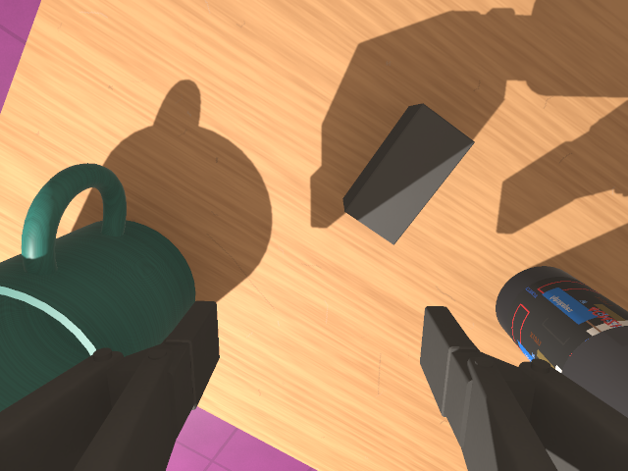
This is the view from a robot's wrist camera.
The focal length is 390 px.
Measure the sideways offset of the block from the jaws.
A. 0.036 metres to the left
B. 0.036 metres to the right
B.
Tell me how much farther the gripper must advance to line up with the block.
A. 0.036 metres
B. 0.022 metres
A.
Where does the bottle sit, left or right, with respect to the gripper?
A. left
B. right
B.
